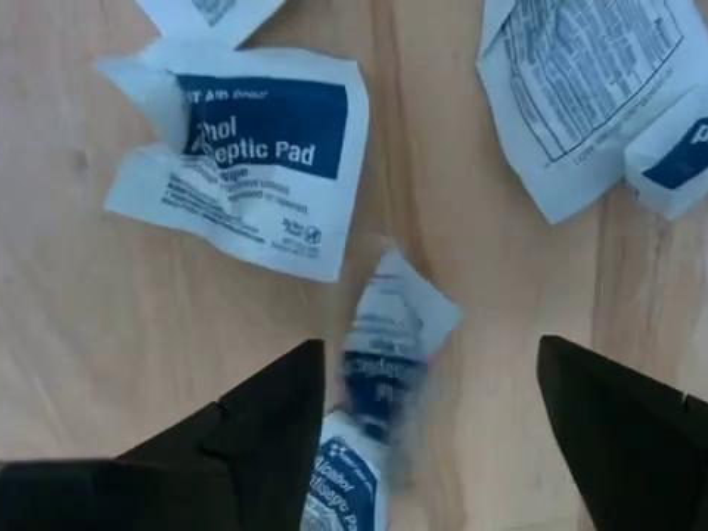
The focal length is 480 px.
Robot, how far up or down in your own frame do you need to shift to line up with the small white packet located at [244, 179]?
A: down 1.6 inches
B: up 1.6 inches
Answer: B
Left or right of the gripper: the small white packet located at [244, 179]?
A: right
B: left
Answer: B
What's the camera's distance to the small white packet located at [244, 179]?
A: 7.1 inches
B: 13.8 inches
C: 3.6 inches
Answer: C
